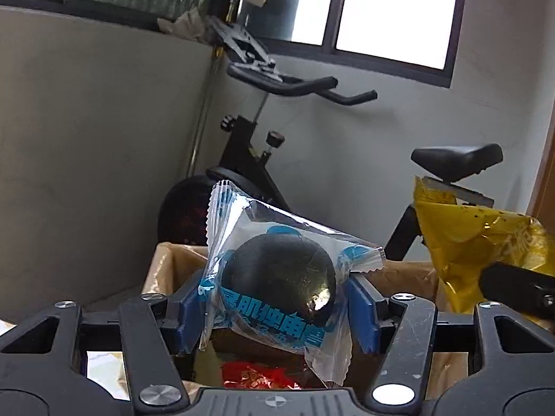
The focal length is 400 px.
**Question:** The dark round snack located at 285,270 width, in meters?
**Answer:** A gripper closing on the dark round snack located at 285,270 needs an opening of about 0.038 m.

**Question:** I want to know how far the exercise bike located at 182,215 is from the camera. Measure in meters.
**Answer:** From where the picture was taken, the exercise bike located at 182,215 is about 1.350 m away.

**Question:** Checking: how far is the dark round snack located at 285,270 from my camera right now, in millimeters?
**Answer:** The depth of the dark round snack located at 285,270 is 135 mm.

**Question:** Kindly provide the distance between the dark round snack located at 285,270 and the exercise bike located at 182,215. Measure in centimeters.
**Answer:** Going straight from the dark round snack located at 285,270 to the exercise bike located at 182,215 covers 126.3 cm.

